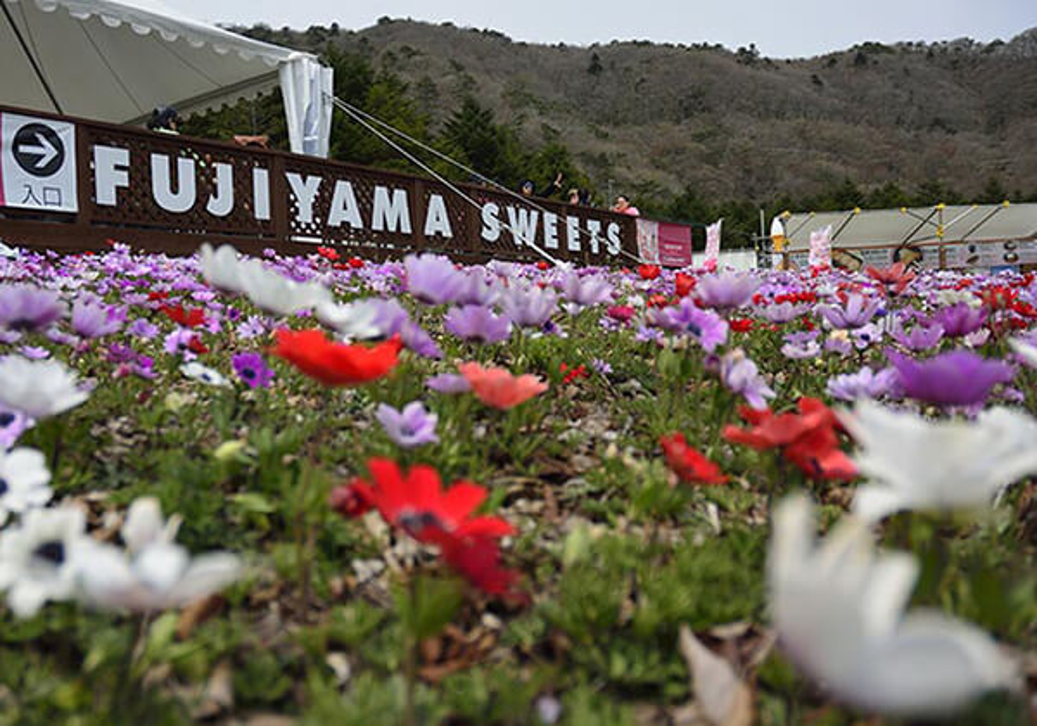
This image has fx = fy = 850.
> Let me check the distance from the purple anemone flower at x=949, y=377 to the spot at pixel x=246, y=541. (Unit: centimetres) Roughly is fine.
About 44 centimetres apart.
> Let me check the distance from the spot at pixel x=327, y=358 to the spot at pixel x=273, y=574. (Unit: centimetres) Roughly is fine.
About 15 centimetres apart.
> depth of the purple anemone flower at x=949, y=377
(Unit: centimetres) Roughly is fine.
49 centimetres or so.
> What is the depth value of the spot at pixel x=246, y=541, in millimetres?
Its depth is about 555 millimetres.
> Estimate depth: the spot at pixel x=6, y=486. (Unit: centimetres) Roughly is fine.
I'd estimate 51 centimetres.
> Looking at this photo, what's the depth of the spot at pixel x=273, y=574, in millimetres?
Depth: 536 millimetres.
